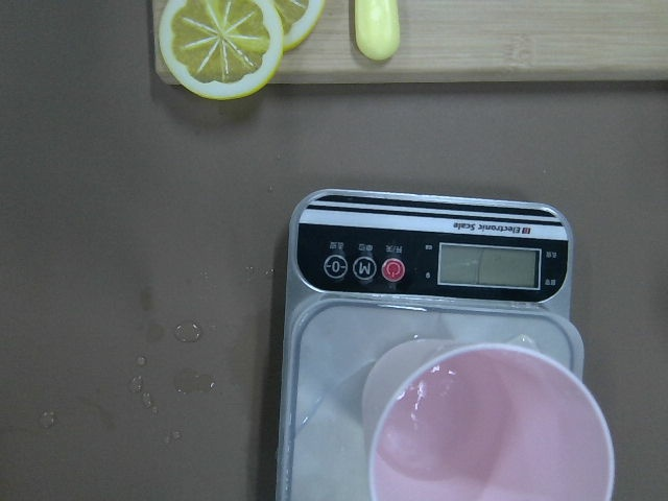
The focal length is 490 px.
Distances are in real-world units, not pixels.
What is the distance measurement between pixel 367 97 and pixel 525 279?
12.7 centimetres

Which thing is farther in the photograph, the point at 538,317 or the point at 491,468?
the point at 538,317

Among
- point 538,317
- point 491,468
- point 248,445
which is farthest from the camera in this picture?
point 248,445

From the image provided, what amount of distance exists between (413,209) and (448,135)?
0.054m

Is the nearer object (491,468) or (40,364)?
(491,468)

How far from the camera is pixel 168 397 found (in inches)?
10.04

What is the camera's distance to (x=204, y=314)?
0.256m

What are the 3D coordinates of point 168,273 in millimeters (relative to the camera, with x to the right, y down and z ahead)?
(-87, 11, 254)

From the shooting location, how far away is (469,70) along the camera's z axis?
0.253 metres

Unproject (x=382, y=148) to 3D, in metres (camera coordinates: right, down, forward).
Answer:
(0.026, -0.057, 0.264)

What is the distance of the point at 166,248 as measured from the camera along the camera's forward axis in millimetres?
254

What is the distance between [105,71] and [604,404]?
1.079ft

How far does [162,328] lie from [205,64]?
135mm

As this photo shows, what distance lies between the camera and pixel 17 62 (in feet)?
0.806

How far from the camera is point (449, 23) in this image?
9.85 inches

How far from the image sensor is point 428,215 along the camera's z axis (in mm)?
245

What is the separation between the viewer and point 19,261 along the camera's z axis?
24.7 centimetres

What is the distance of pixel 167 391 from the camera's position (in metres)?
0.255

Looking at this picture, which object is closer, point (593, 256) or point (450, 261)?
point (450, 261)

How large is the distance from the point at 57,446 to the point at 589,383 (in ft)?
0.954

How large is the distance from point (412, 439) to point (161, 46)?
0.221 m

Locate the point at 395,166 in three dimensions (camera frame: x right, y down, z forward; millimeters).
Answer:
(33, -47, 265)

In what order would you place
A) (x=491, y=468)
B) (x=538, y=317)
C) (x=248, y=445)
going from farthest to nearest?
1. (x=248, y=445)
2. (x=538, y=317)
3. (x=491, y=468)
